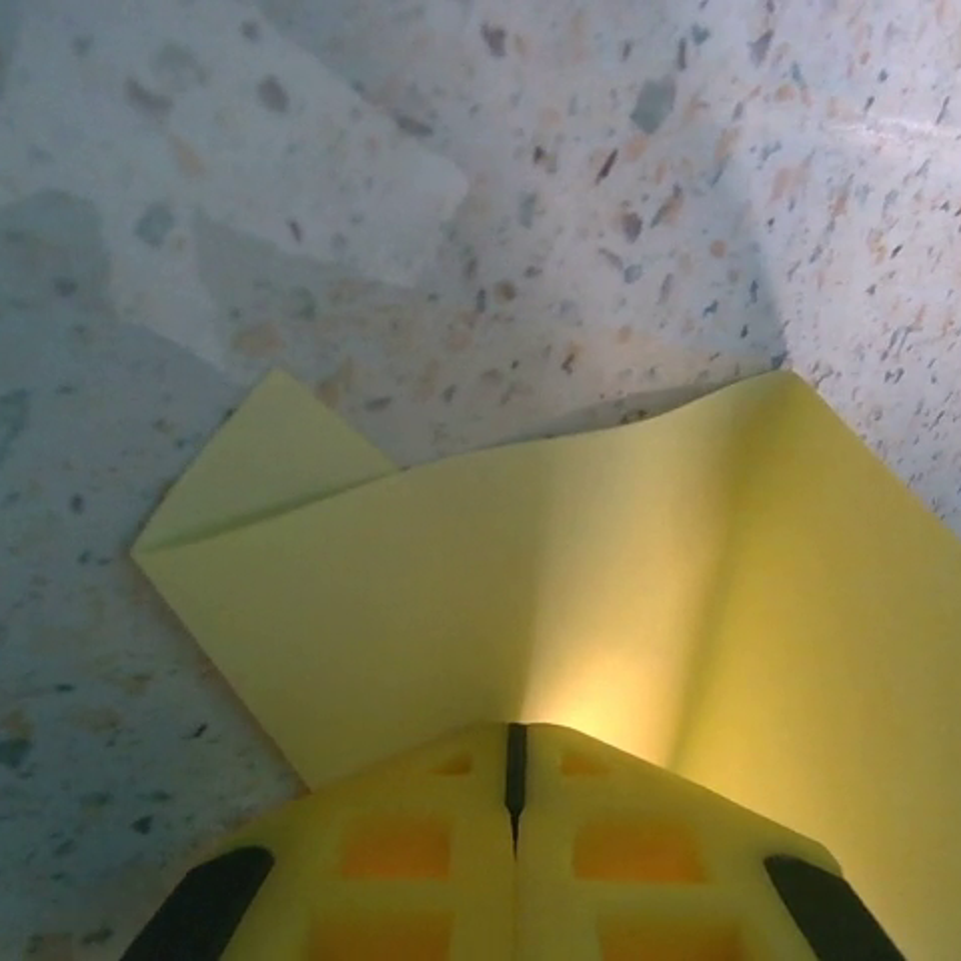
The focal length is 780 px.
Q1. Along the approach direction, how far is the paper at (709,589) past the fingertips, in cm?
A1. 2.1

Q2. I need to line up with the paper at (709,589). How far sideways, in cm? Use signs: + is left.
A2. -2.6

